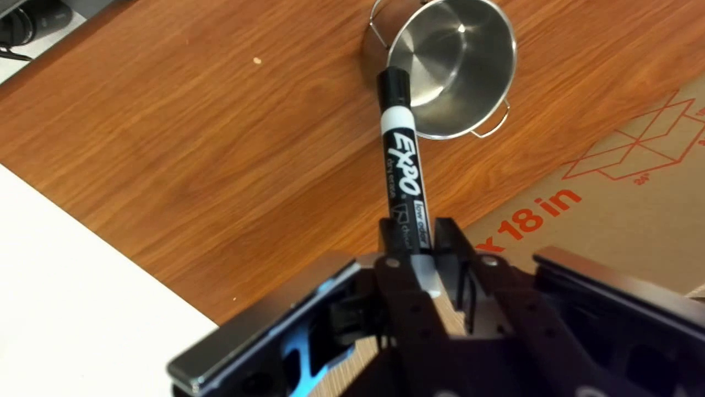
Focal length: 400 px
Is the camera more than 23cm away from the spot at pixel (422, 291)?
no
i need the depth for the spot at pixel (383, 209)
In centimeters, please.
It's 39.7cm away.
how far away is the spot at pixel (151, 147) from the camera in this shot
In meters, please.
It's 0.307m away.
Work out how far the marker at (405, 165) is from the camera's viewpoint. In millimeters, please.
Estimated at 186mm.
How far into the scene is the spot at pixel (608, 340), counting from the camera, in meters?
Estimated at 0.106m.
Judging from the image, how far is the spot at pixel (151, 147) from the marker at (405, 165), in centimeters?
Somewhere around 21.5cm.
